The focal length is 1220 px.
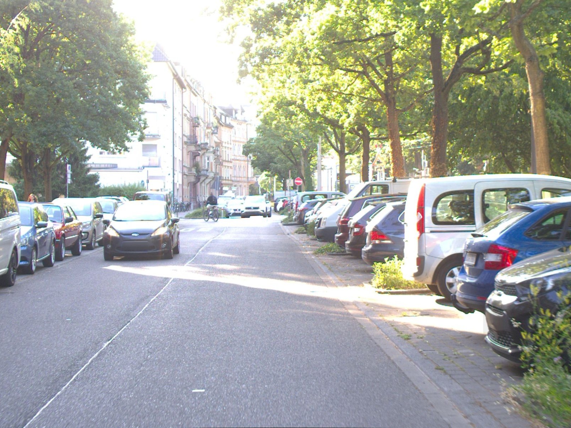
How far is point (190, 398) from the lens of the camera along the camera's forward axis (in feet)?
30.6

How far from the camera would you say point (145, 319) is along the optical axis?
51.2 feet

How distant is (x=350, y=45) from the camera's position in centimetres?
3660

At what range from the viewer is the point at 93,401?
9.28m

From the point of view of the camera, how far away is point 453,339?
43.4 ft

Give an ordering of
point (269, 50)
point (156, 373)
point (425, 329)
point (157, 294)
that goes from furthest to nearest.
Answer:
1. point (269, 50)
2. point (157, 294)
3. point (425, 329)
4. point (156, 373)

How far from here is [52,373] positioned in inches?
419

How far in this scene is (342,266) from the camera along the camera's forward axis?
89.8 feet

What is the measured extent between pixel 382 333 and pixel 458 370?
11.0ft

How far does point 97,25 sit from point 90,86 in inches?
131

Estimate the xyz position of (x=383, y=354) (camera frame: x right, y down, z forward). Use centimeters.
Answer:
(96, 137, 1201)

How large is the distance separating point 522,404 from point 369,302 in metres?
9.78

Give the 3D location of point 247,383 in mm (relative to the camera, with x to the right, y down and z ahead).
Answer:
(-308, 1381, 10050)

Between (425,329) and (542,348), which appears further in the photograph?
(425,329)

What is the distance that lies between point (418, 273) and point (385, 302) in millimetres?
674

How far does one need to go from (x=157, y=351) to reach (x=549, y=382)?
192 inches

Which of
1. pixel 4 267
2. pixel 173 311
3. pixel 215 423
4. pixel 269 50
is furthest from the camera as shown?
pixel 269 50

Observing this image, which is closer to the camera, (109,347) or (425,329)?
(109,347)

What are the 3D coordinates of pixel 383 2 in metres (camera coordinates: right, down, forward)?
(2.44, -5.20, 30.26)

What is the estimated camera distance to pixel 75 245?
3015 centimetres

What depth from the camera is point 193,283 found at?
21.6 m

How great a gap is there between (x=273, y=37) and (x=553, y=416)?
35004 mm

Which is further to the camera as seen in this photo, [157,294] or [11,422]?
[157,294]
